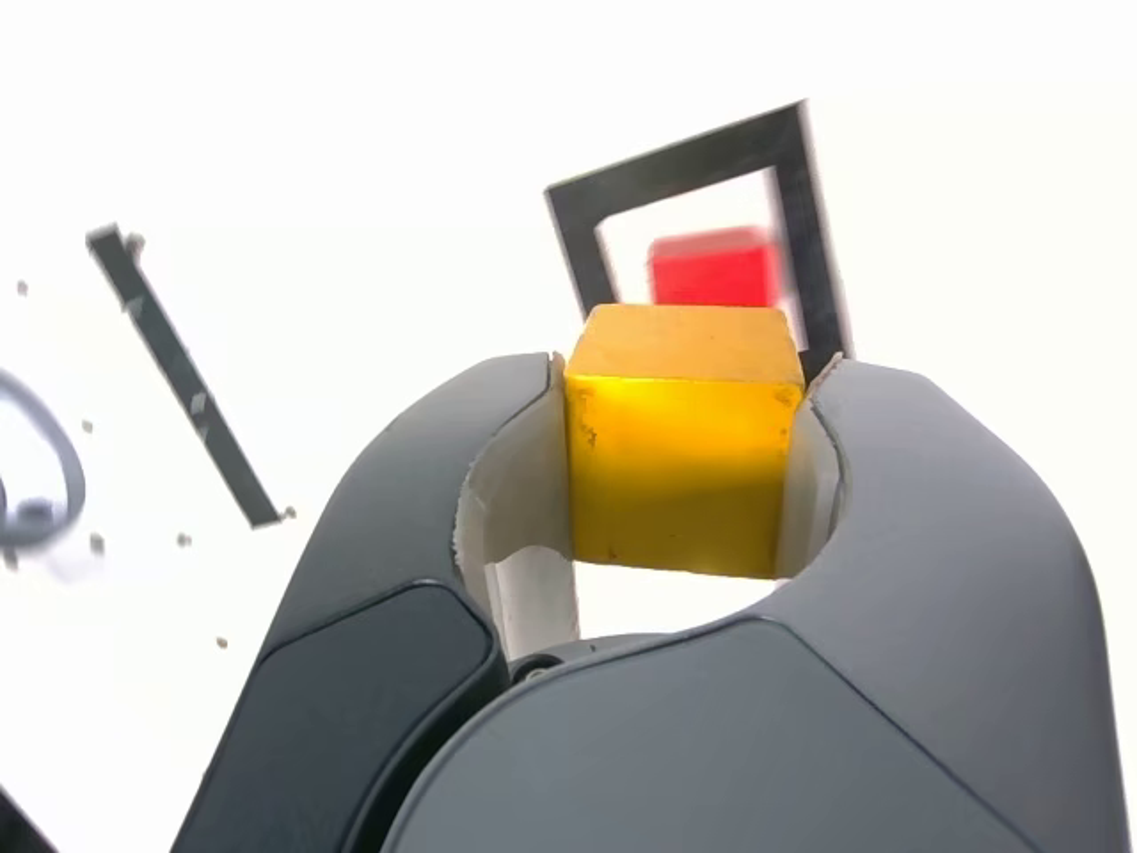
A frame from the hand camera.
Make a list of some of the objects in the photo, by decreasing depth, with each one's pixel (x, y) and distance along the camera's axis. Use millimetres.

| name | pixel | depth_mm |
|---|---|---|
| gray ring | [73, 500] | 340 |
| black flat bar | [137, 297] | 296 |
| black square frame | [777, 141] | 241 |

